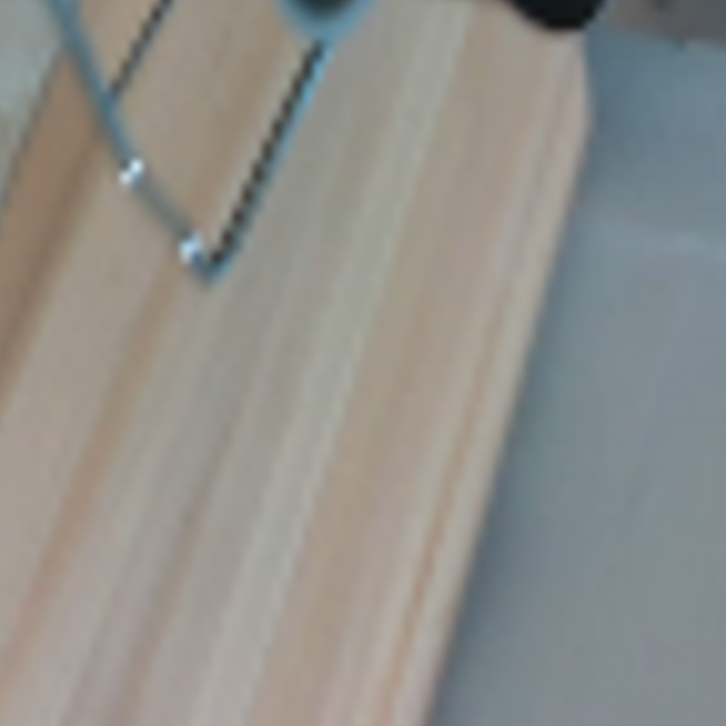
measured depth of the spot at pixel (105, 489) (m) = 0.369
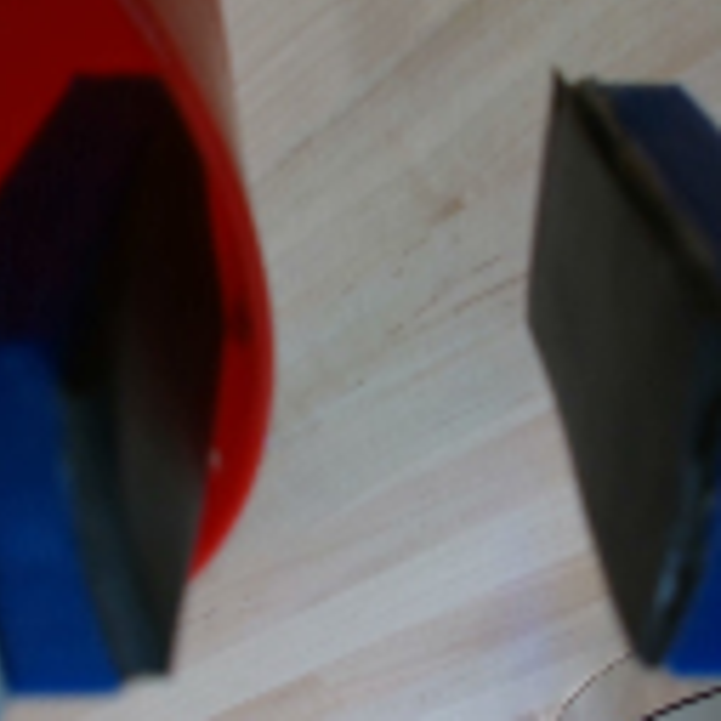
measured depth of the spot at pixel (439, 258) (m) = 0.173
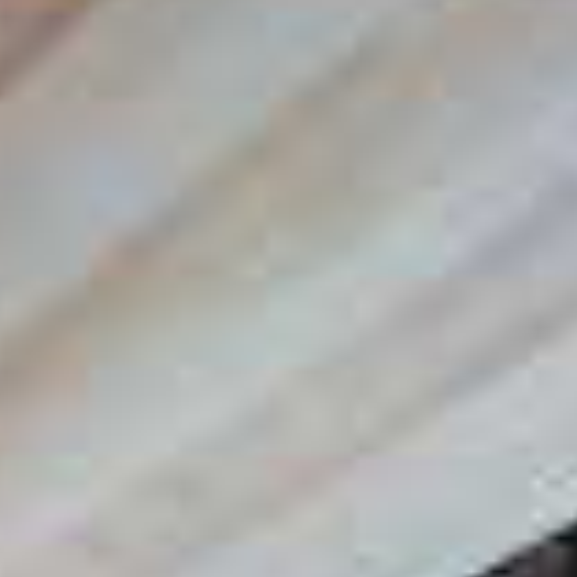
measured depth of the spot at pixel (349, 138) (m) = 0.439
